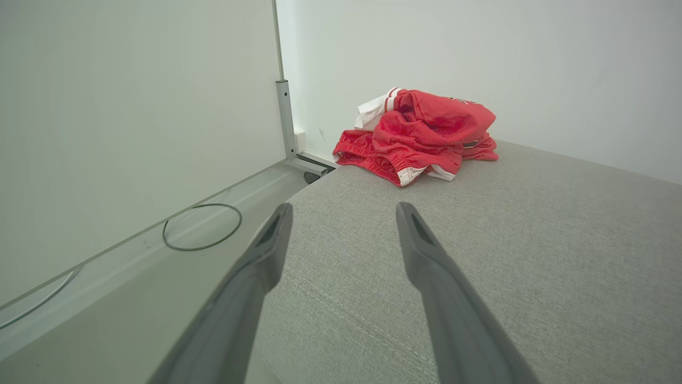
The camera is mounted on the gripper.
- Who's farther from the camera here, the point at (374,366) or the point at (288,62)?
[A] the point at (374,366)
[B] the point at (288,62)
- [B]
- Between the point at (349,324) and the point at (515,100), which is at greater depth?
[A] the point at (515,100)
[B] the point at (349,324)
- [A]
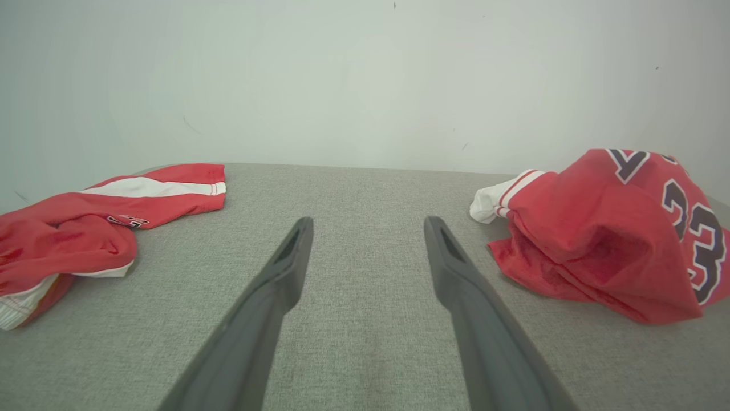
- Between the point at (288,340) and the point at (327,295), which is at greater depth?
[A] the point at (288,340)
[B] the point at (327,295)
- [B]
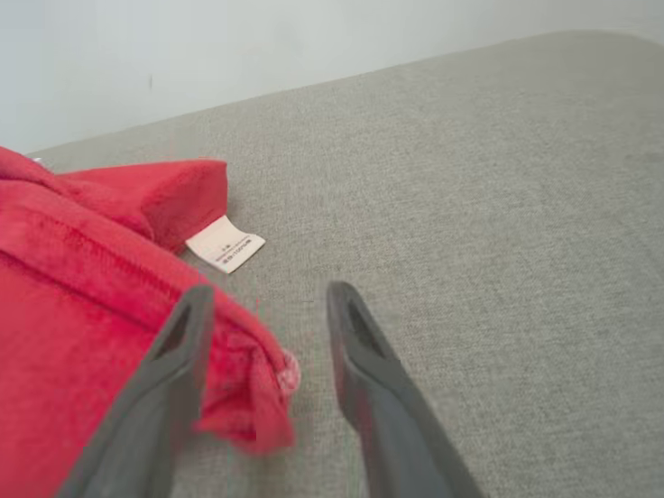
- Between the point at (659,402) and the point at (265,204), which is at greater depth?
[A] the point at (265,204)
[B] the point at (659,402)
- [A]
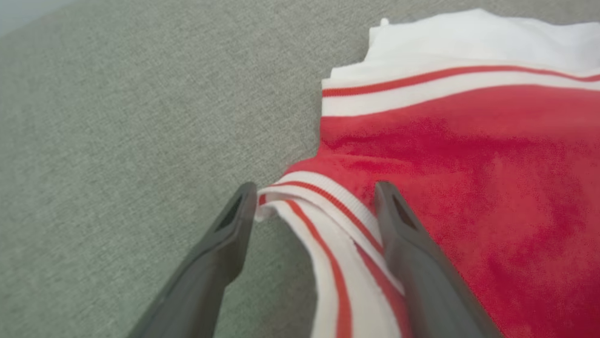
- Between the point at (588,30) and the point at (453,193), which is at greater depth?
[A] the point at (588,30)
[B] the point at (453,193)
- [A]
